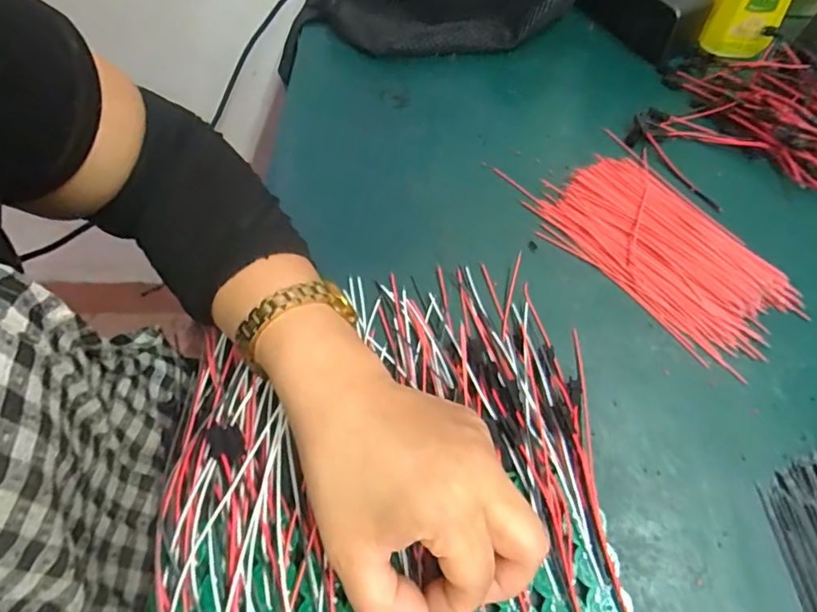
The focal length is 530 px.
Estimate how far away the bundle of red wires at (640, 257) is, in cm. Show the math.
Edge pixels: (497, 169), (738, 357)
True span ~ 21.3 cm
Apparent span = sqrt((738 - 497)**2 + (357 - 169)**2) = 306 px
Distance = focal length * true span / apparent span = 530 * 21.3 / 306 = 36.9 cm
